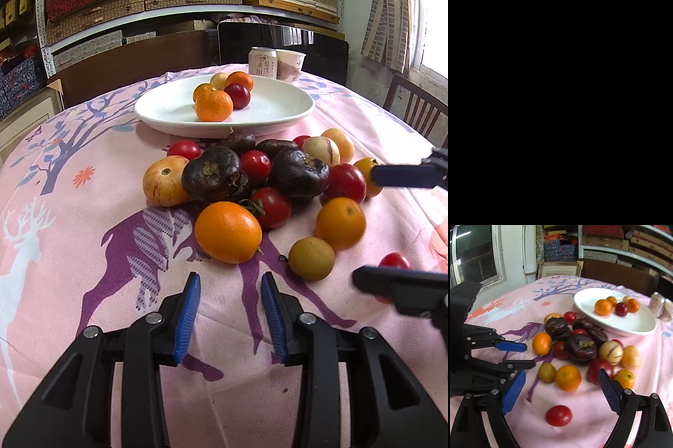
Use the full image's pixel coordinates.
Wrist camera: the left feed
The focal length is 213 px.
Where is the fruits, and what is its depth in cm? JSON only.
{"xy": [261, 193], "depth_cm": 14.0}
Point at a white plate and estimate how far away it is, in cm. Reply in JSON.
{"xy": [165, 107], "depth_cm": 27.9}
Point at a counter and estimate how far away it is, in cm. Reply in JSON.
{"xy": [61, 241], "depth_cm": 14.4}
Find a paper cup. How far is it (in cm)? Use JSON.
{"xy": [289, 65], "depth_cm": 36.2}
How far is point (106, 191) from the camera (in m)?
0.18
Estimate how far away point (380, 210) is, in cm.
16.4
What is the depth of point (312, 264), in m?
0.12
